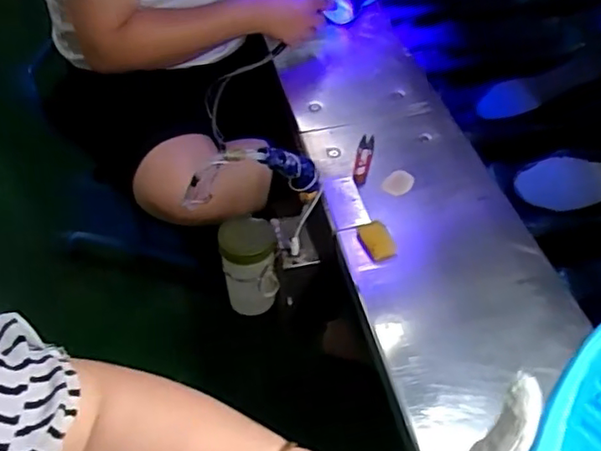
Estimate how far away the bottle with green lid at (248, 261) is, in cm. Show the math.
Endpoints: (242, 218), (262, 315)
Real span ~ 13.8 cm
Span in the image = sqrt((262 - 242)**2 + (315 - 218)**2) = 99 px
Focal length ~ 590 px
Depth = focal length * real span / span in the image = 590 * 13.8 / 99 = 82.2 cm
